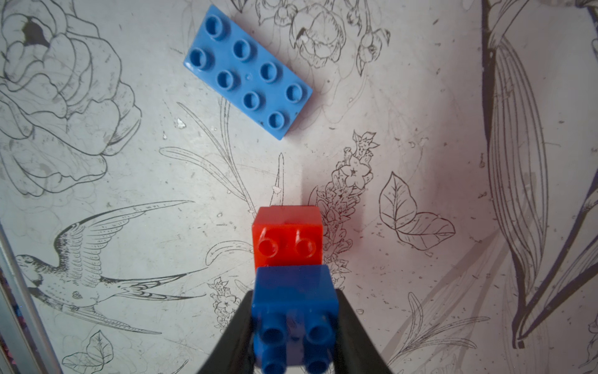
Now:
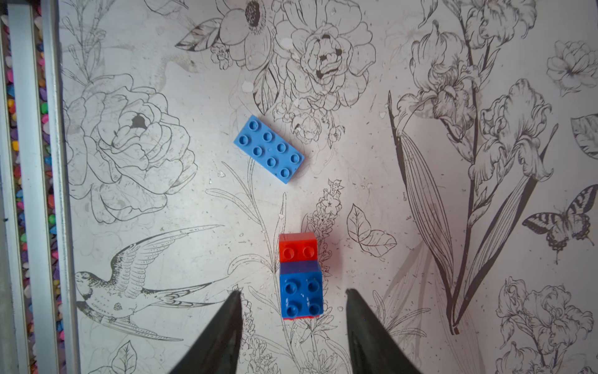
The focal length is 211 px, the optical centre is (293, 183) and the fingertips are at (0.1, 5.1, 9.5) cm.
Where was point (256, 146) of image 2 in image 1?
[222, 70]
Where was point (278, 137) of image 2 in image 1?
[263, 52]
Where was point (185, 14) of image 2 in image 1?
out of view
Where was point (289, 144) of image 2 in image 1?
[284, 66]
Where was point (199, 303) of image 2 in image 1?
[174, 296]
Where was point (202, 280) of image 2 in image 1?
[174, 271]
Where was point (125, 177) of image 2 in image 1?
[39, 129]
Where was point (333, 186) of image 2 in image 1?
[360, 143]
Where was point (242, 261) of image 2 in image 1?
[224, 250]
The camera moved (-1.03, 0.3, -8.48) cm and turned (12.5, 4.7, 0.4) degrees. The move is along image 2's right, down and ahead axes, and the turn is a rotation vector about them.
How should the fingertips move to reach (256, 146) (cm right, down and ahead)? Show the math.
In image 1: (222, 70)
Lens distortion: small
Corrected for the turn = (222, 70) rotated by (-12.5, -4.7, -0.4) degrees = (209, 122)
Disparity in x = 209 - 256 = -47 px
Pixels from centre = 209 - 293 = -84 px
Depth = (focal length * move right - pixels from centre * move ahead) / disparity = (211 * (-1.03) - (-84) * (-8.48)) / (-47) = (-217.33 - 712.32) / (-47) = -929.65 / (-47) = 19.8 cm
Right of the camera ≈ -3.5 cm
Down from the camera ≈ -3.2 cm
Offset = (right, down, depth) - fingertips = (-3.5, -3.2, 19.8) - (0.1, 5.1, 9.5) = (-3.6, -8.3, 10.3) cm
If I closed now, would that point be between the fingertips? no
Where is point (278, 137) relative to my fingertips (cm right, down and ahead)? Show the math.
In image 1: (263, 52)
Lens distortion: small
Corrected for the turn = (263, 52) rotated by (-12.5, -4.7, -0.4) degrees = (248, 108)
Disparity in x = 248 - 278 = -30 px
Pixels from centre = 248 - 293 = -45 px
Depth = (focal length * move right - pixels from centre * move ahead) / disparity = (211 * (-1.03) - (-45) * (-8.48)) / (-30) = (-217.33 - 381.6) / (-30) = -598.93 / (-30) = 20.0 cm
Right of the camera ≈ -1.4 cm
Down from the camera ≈ -4.0 cm
Offset = (right, down, depth) - fingertips = (-1.4, -4.0, 20.0) - (0.1, 5.1, 9.5) = (-1.5, -9.1, 10.5) cm
If I closed now, would that point be between the fingertips? no
